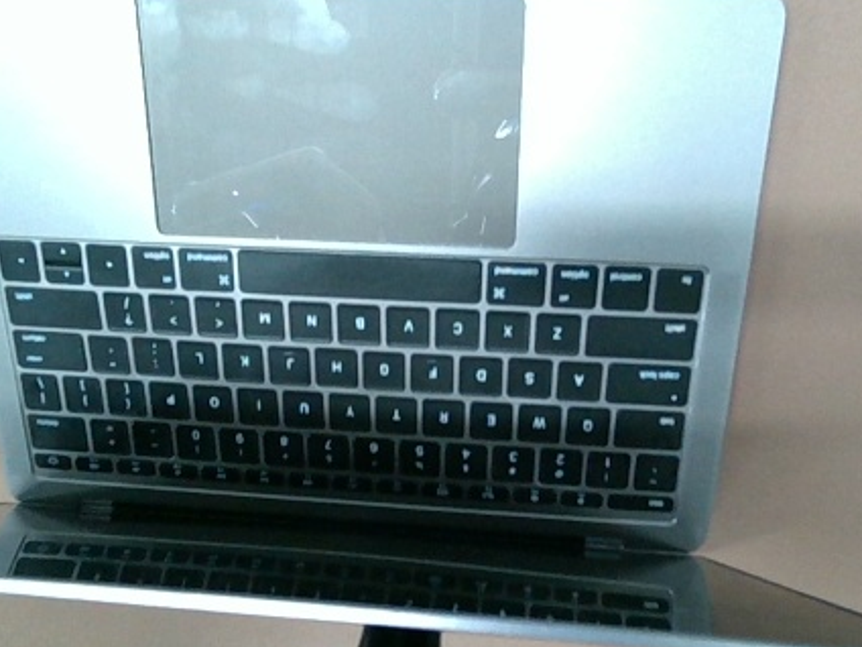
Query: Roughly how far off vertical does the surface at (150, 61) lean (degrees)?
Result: 89°
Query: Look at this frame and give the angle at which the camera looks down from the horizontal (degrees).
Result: 73°
